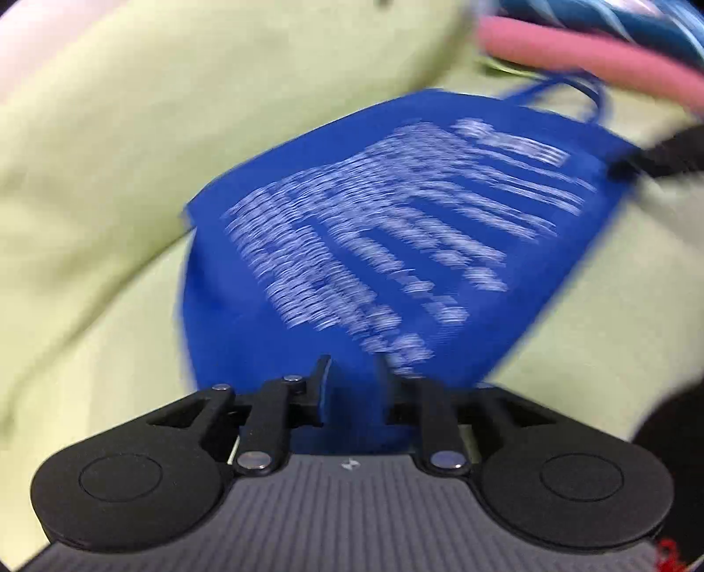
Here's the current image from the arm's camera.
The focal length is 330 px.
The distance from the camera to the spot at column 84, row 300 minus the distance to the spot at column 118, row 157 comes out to 3 inches.
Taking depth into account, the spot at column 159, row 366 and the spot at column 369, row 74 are 21 inches apart.
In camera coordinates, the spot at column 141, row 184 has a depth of 16 inches.
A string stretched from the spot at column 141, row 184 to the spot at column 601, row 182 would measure 22 inches.
